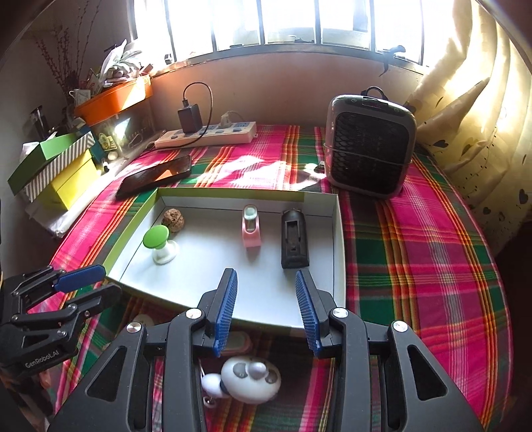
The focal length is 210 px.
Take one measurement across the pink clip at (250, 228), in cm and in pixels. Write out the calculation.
Physical size ≈ 4.9 cm
Edge pixels: (248, 204), (252, 247)
Apparent size = √((252 - 248)² + (247 - 204)²) = 43 px
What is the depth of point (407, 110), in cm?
17.2
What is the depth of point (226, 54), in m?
0.403
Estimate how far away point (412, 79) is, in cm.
31.0
